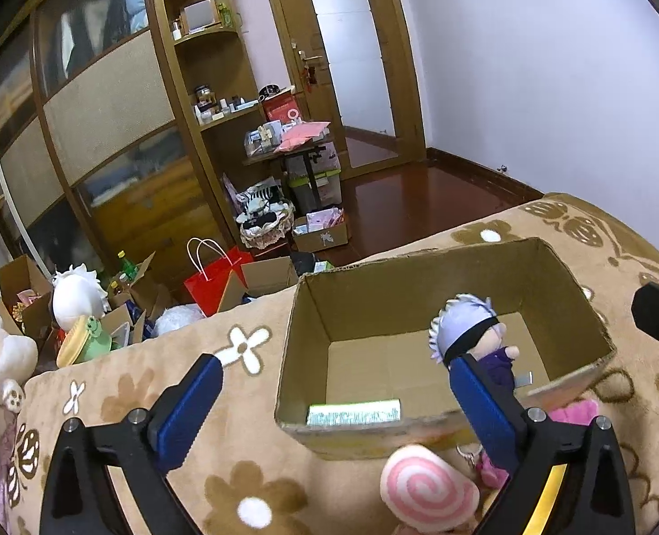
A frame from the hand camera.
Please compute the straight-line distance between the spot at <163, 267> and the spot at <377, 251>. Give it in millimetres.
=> about 1096 millimetres
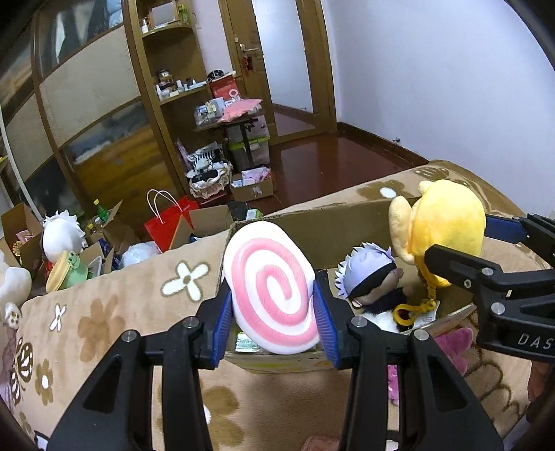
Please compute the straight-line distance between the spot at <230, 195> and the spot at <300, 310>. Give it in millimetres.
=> about 1135 millimetres
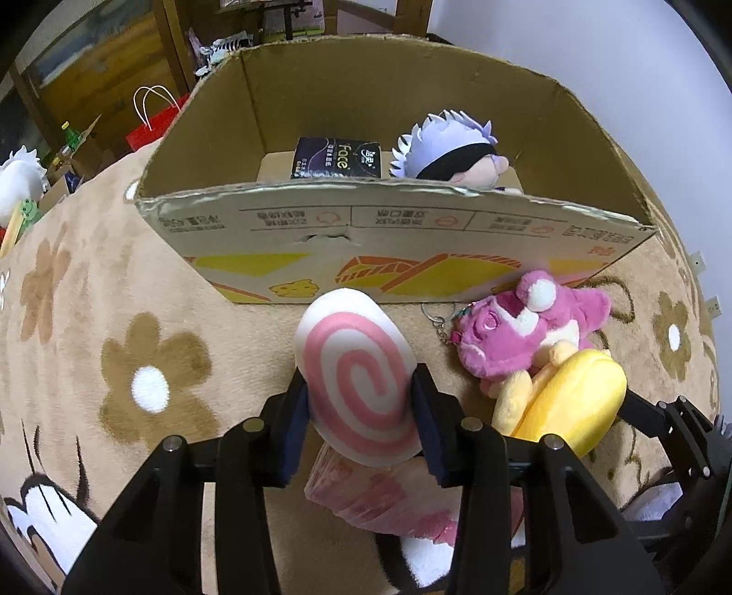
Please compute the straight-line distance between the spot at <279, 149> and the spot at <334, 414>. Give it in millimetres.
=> about 215 millimetres
